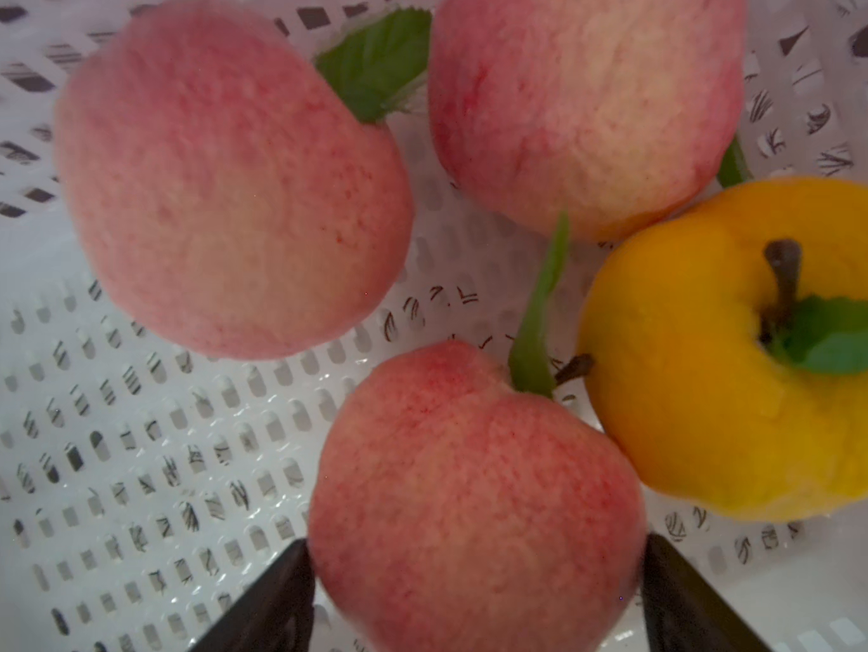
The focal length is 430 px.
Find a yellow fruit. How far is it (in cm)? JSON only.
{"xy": [769, 376], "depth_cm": 7.9}
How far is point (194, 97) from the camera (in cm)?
7.0
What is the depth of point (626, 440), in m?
0.10
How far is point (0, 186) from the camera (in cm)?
12.7
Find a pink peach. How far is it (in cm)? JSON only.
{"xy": [470, 507], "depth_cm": 7.4}
